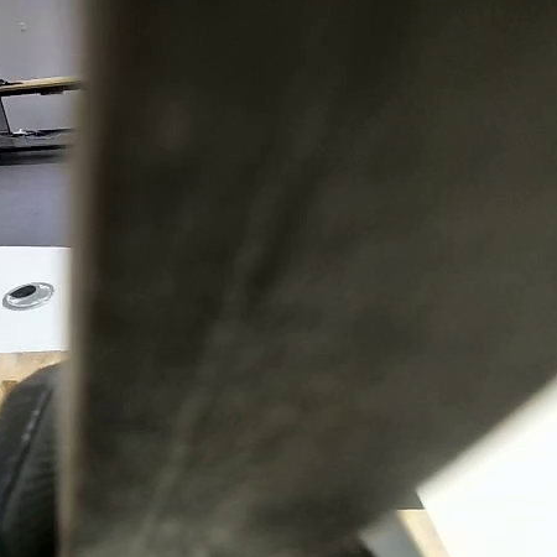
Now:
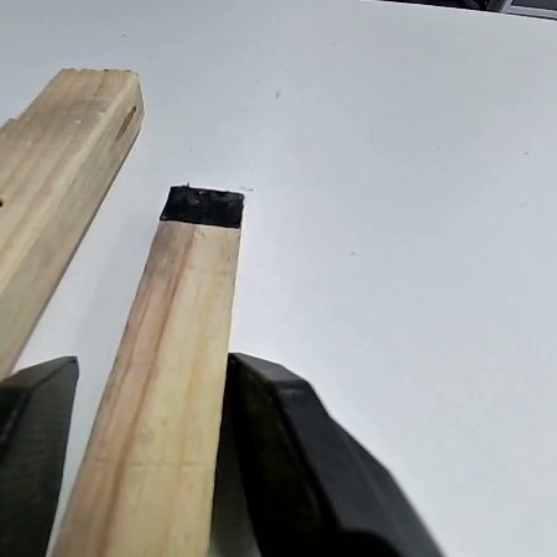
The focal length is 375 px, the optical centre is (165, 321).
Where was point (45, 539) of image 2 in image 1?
out of view
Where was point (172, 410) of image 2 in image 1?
out of view
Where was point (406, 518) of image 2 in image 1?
on the gripper
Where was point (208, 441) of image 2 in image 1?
out of view
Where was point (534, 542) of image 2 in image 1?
out of view
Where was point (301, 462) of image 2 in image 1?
on the gripper
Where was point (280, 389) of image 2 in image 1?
on the gripper
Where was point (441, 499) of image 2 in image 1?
out of view
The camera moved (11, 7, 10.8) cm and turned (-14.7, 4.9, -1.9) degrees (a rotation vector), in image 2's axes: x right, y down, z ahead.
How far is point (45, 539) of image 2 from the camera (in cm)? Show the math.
In image 1: out of view, so can't triangulate
Estimated depth ≈ 7.5 cm
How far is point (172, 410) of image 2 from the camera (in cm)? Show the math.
In image 1: out of view, so can't triangulate
Estimated depth ≈ 8.1 cm
